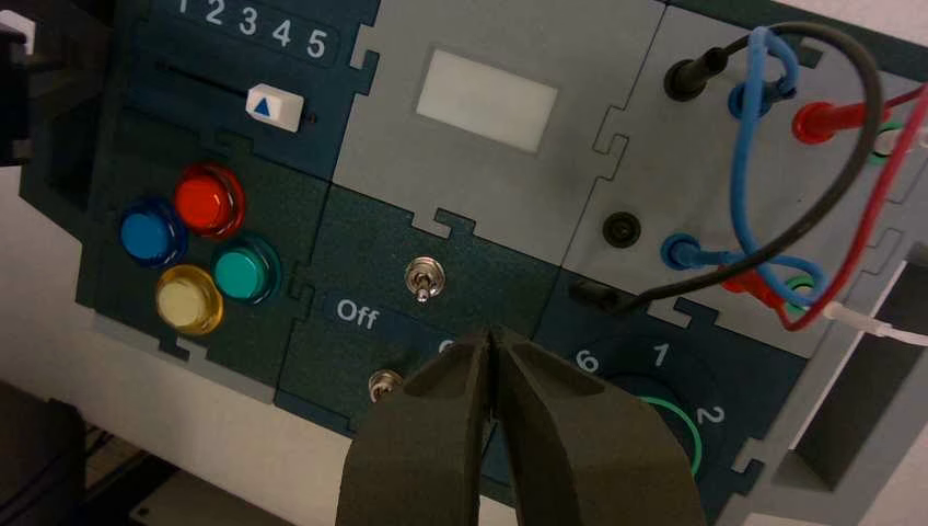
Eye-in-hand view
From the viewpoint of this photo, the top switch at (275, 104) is 0.178 metres away.
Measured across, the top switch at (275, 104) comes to 0.014 metres.
